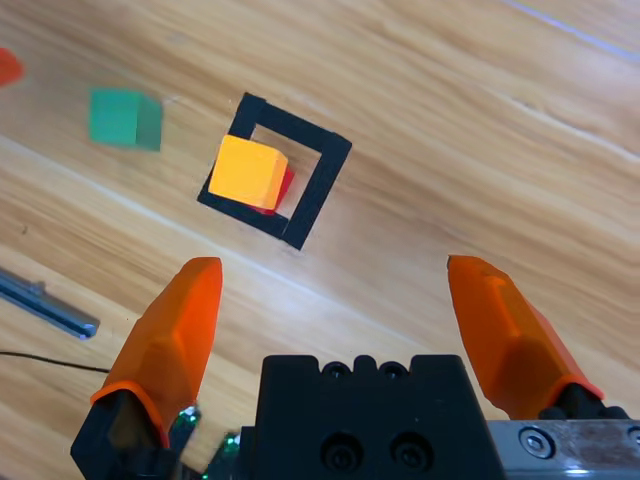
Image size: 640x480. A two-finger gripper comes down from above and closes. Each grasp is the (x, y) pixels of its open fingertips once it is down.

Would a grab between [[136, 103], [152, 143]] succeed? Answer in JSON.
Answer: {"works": false, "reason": "too_narrow"}

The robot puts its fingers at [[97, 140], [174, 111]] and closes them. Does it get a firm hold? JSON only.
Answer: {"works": true}

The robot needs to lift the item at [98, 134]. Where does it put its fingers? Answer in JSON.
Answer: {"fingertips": [[113, 167], [169, 91]]}

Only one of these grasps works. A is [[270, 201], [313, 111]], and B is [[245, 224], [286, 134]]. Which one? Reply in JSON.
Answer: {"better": "B", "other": "finger_hits_object"}

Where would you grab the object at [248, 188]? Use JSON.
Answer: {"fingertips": [[248, 220], [260, 132]]}

